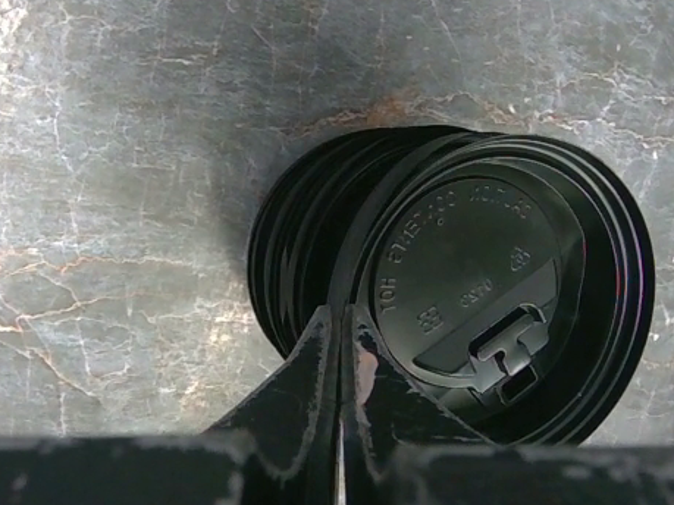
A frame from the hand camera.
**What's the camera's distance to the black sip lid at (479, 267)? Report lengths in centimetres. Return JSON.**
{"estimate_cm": 17.6}

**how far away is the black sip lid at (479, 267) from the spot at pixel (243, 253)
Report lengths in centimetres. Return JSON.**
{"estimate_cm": 8.9}

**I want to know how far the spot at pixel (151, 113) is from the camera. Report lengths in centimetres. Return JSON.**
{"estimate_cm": 19.8}

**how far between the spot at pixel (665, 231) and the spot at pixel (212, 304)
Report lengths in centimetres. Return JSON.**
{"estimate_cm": 21.0}

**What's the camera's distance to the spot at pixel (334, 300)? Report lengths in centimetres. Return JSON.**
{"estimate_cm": 16.1}

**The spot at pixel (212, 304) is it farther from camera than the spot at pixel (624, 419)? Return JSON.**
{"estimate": false}

